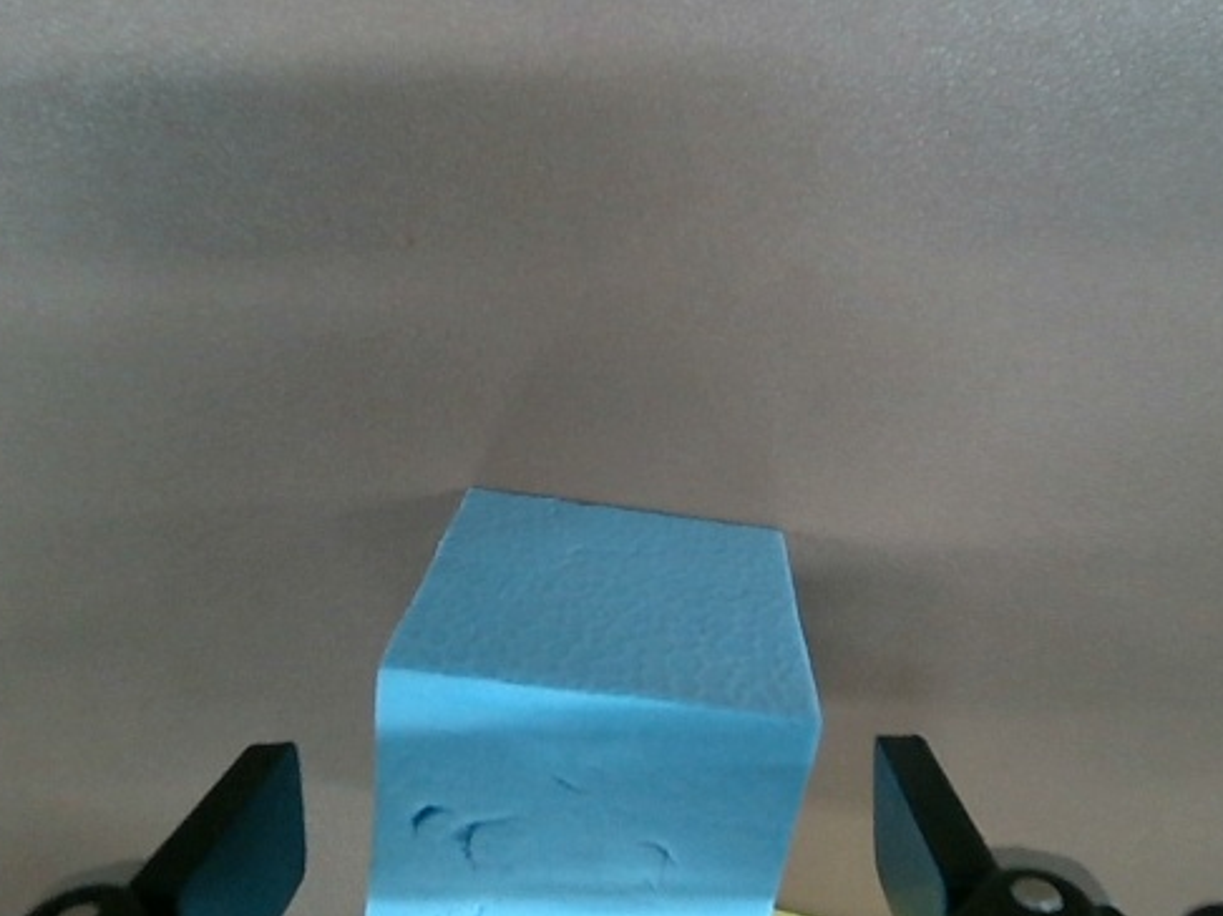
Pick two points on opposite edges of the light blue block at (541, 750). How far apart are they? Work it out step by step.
True span: about 5.9 cm
Edge pixels: (377, 741), (809, 767)
Span in pixels = sqrt((809 - 377)^2 + (767 - 741)^2) = 433 px
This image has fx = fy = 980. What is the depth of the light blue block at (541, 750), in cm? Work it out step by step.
Depth = focal length * true span / span in pixels = 980 * 5.9 / 433 = 13.4 cm
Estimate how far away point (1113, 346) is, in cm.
16.9
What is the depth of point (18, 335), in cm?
17.4
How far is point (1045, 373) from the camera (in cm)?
17.1
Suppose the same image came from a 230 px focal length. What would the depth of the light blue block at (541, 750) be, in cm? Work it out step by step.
Depth = focal length * true span / span in pixels = 230 * 5.9 / 433 = 3.1 cm
